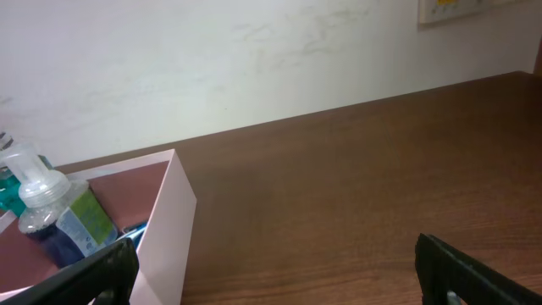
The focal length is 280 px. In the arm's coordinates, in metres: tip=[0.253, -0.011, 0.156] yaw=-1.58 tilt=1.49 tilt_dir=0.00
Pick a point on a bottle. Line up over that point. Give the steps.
Bottle: pixel (51, 207)
Going straight down, the gripper lands: below the image
Gap right in the image ≈ -0.247 m
Gap up in the image ≈ 0.153 m
Image right, in the arm's axes = (cos(yaw), sin(yaw)) = (cos(-1.58), sin(-1.58)) = (-0.009, -1.000)
Image up, in the arm's axes = (-sin(yaw), cos(yaw)) = (1.000, -0.009)
Move = gap right · image right + gap up · image up = -0.247 · (-0.009, -1.000) + 0.153 · (1.000, -0.009) = (0.155, 0.246) m
Goal = tip + move = (0.253, -0.011) + (0.155, 0.246) = (0.408, 0.235) m
Length of the move = √(0.155² + 0.246²) = 0.291 m
Lined up before moving (within 0.02 m)? 0.291 ≥ 0.02, so no
